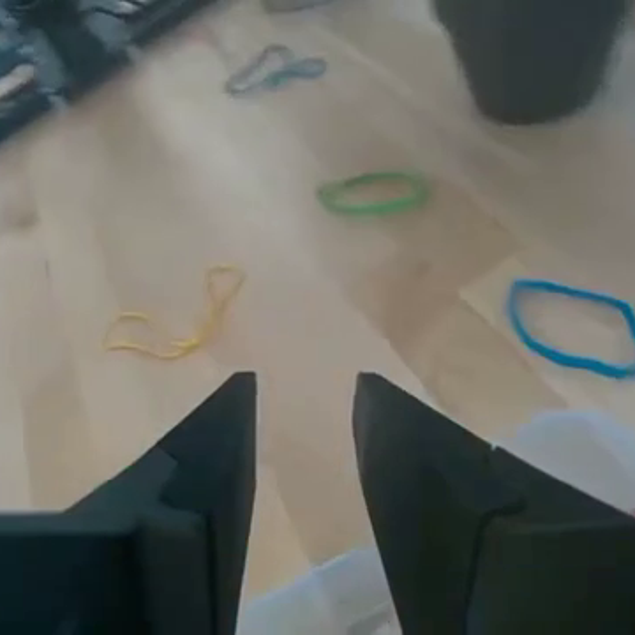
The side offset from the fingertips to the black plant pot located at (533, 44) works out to 0.15 metres to the right.
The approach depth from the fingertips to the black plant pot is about 0.25 metres.
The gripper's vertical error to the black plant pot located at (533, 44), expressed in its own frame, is 0.09 metres up.
